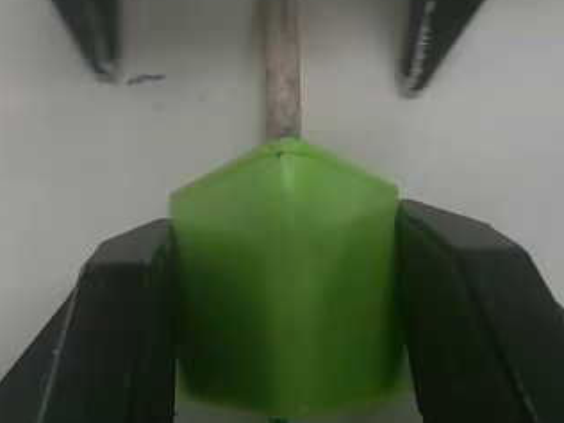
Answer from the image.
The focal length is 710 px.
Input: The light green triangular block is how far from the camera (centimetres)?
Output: Approx. 7.9 cm.
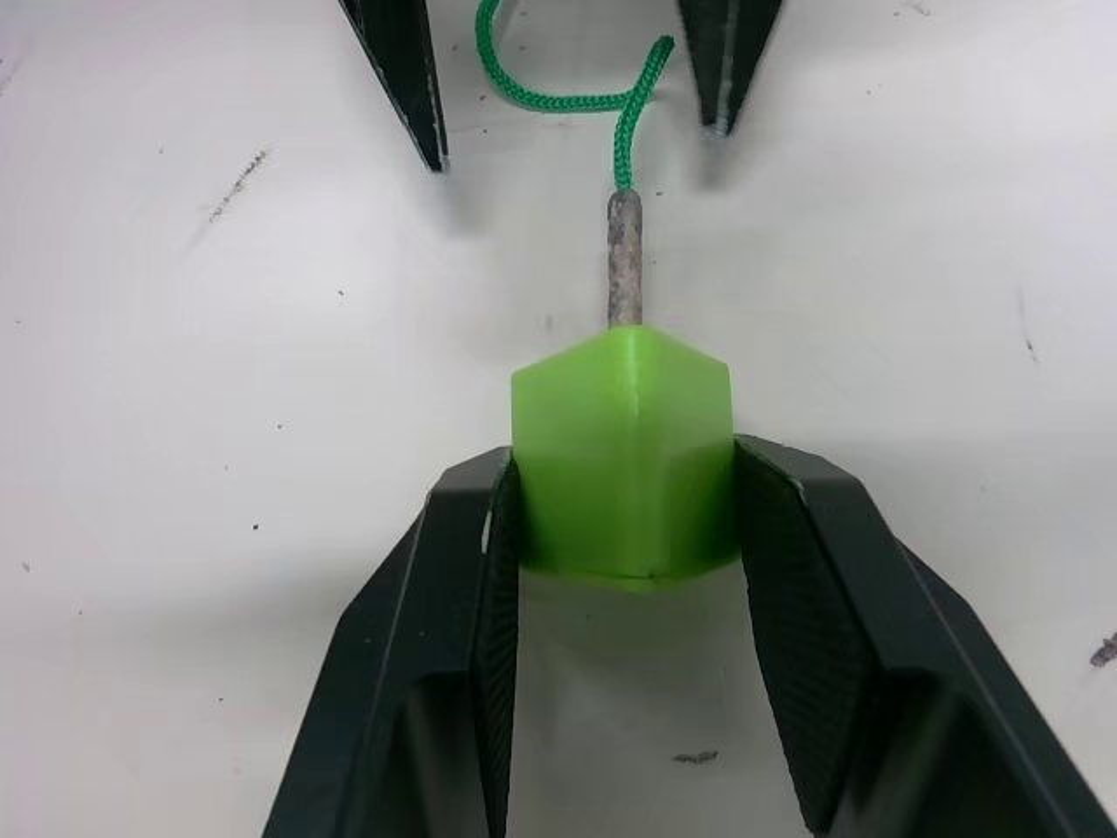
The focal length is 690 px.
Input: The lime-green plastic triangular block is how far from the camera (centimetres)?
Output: Approx. 7.8 cm.
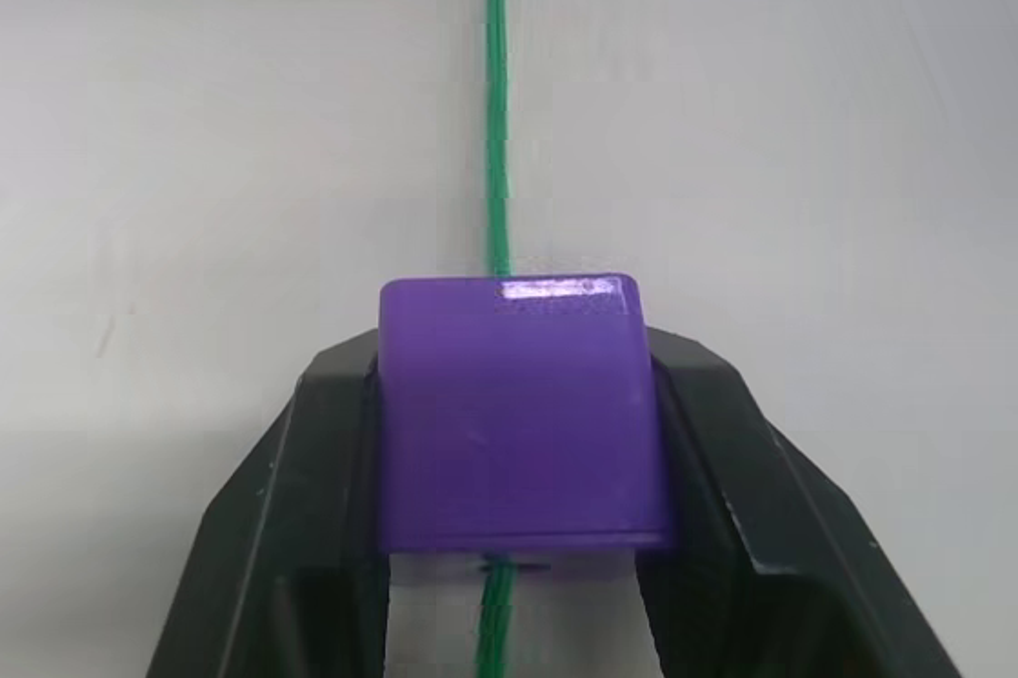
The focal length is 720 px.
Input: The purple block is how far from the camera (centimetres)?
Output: Approx. 7.2 cm.
